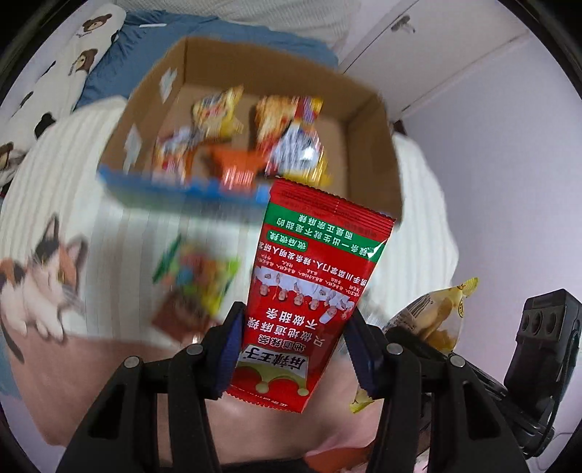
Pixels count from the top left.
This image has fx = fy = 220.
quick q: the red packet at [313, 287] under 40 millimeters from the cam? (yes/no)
no
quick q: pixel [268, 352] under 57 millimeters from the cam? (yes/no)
no
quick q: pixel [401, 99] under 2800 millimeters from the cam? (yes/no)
yes
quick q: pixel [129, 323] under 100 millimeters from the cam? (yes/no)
no
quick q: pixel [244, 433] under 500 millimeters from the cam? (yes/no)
yes
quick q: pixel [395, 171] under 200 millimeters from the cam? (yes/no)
no
